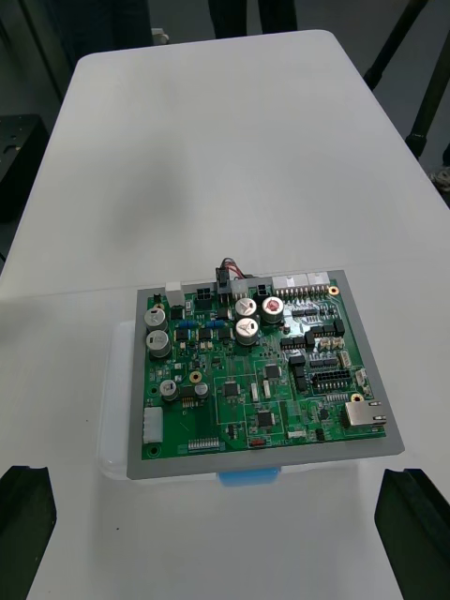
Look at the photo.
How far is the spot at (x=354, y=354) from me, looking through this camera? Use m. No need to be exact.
0.29
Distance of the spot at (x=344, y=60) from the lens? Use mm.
909
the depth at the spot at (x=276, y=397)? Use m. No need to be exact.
0.27
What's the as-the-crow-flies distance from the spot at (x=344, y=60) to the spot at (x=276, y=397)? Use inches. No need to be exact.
38
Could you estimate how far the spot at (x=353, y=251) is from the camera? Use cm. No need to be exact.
54
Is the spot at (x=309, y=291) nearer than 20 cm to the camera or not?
no
